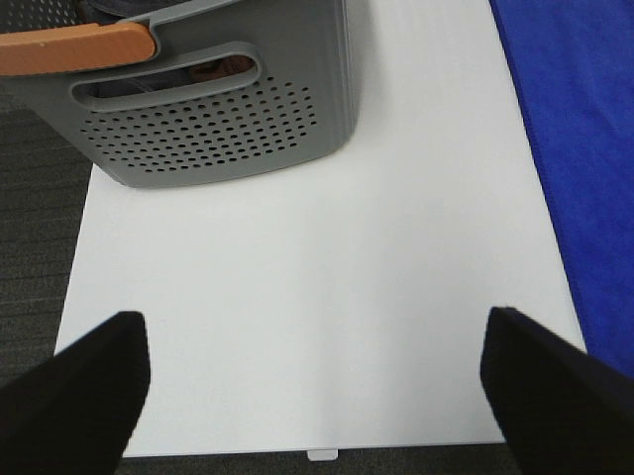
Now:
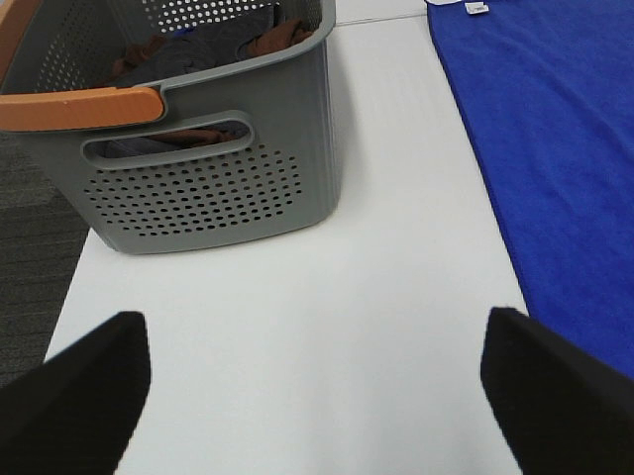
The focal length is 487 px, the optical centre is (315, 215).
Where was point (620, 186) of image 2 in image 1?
out of view
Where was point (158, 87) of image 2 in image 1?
[146, 22]
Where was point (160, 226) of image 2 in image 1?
[167, 162]
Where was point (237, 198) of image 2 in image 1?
[246, 133]
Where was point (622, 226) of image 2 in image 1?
out of view
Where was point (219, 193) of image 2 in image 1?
[227, 129]
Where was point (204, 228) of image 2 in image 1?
[213, 163]
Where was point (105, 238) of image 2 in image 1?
[110, 174]
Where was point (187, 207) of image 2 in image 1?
[193, 143]
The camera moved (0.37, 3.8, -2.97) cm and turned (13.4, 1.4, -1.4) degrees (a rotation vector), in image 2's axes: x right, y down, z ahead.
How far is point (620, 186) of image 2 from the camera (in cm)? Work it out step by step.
Match in image 1: out of view, so can't triangulate
Depth ~ 44.7 cm
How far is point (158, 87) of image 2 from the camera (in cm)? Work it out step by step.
Match in image 1: (146, 22)
Lens distortion: small
Corrected for the turn = (146, 22) rotated by (-13.4, -1.4, 1.4) degrees = (147, 140)
Disparity in y = 140 - 87 = 53 px
Pixels from centre = 140 - 215 = -75 px
Depth = (focal length * move down - pixels from centre * move ahead) / disparity = (487 * 3.8 - (-75) * (-2.97)) / 53 = (1850.6 - 222.75) / 53 = 1627.85 / 53 = 30.7 cm
